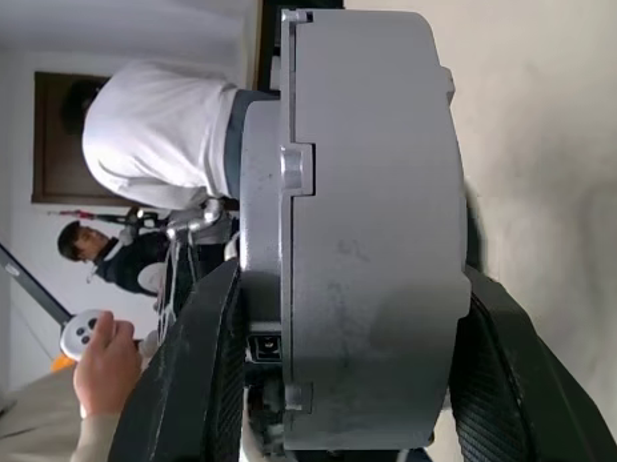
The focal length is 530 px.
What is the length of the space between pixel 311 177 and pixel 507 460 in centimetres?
4.5

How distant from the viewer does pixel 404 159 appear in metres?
0.08

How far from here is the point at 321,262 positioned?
0.248ft

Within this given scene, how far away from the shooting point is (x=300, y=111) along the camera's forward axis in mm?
81

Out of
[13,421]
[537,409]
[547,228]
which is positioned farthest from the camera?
[13,421]

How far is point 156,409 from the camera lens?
64 mm

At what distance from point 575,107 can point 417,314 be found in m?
0.20

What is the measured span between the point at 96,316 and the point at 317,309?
626 mm

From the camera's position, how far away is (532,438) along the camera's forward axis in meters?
0.07

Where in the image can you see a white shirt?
(159,144)

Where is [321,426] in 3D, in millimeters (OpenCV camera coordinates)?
(2, 32, 87)

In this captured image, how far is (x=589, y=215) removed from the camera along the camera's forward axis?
0.23 metres

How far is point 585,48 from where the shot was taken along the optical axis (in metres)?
0.23

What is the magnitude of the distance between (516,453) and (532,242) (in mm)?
217

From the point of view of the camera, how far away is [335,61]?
8.6 centimetres

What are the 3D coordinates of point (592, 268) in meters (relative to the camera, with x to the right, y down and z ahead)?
(0.121, 0.016, 0.231)

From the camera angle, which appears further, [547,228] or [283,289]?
[547,228]

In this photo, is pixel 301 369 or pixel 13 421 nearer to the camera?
pixel 301 369
